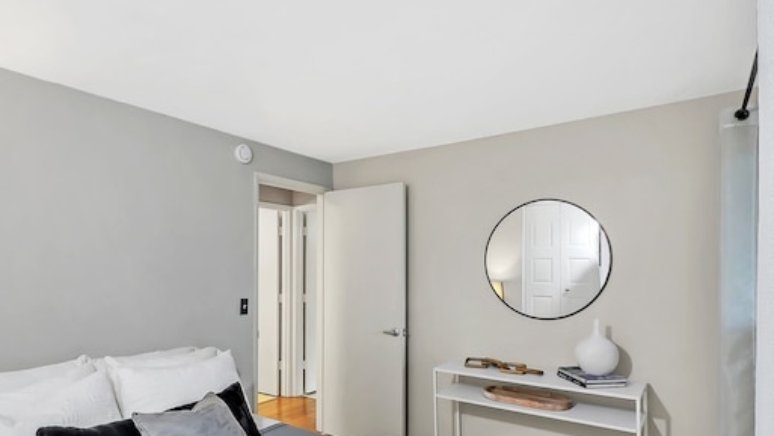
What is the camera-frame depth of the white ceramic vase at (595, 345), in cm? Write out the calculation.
Opposite edges: (597, 319), (602, 376)
Actual size parallel to the image plane ≈ 32.9 cm
Apparent size = √((602 - 597)² + (376 - 319)²) = 57 px
Focal length ≈ 470 px
Depth = focal length × actual size / apparent size = 470 × 32.9 / 57 = 271.3 cm
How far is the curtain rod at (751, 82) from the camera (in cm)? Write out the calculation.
Opposite edges: (758, 52), (735, 119)
Actual size parallel to the image plane ≈ 34.2 cm
Apparent size = √((758 - 735)² + (119 - 52)²) = 71 px
Depth = focal length × actual size / apparent size = 470 × 34.2 / 71 = 226.4 cm
